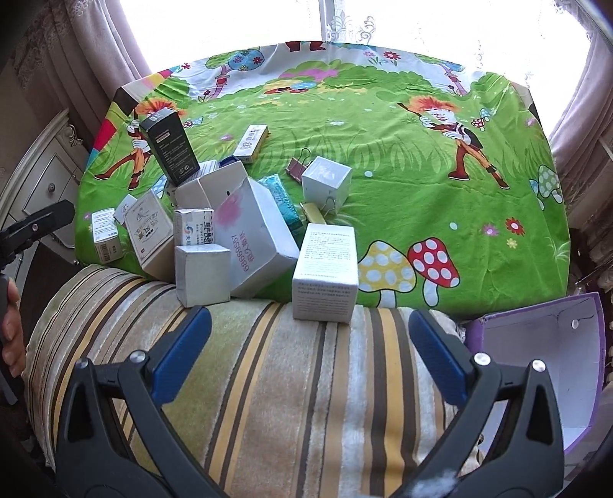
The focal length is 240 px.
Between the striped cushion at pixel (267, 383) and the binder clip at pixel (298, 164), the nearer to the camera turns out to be the striped cushion.
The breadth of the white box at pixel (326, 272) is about 41 millimetres.
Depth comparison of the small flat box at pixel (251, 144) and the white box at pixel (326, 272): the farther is the small flat box.
